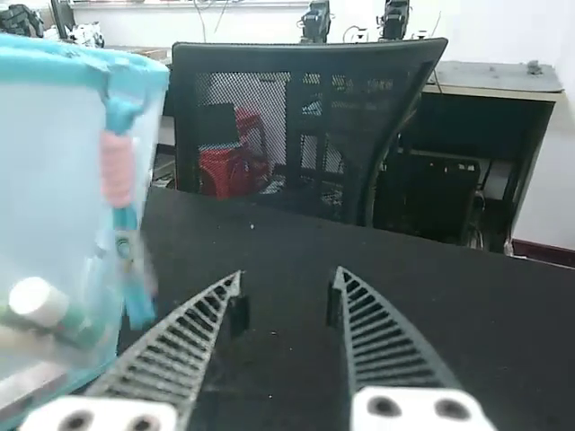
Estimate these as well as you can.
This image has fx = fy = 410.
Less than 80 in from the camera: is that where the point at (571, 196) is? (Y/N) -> Y
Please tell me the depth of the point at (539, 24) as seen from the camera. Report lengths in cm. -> 131.6 cm.
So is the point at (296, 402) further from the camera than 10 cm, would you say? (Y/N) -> Y
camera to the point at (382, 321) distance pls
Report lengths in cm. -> About 11.7 cm from the camera.
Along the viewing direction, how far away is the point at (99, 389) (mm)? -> The camera is 83 mm from the point at (99, 389).
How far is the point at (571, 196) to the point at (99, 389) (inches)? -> Approximately 65.0 in.
